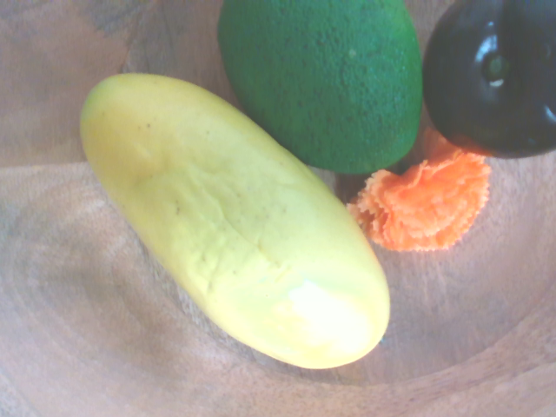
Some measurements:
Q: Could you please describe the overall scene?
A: The photograph is a close view of a brown, wood-grained surface holding a long yellow item, a green textured one, a dark glossy round one and a ruffled orange piece. The green and dark items are cut off by the edges of the frame, and a bright glare falls on the lower end of the yellow item.
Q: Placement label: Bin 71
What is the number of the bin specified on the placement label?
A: Bin 71
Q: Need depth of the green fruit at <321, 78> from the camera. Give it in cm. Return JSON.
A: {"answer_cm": 17.3}
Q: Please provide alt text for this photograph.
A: Several produce-like items and a crinkled object rest on a wooden surface.
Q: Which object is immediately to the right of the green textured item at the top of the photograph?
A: A dark, glossy, round object is immediately to the right of the green item.
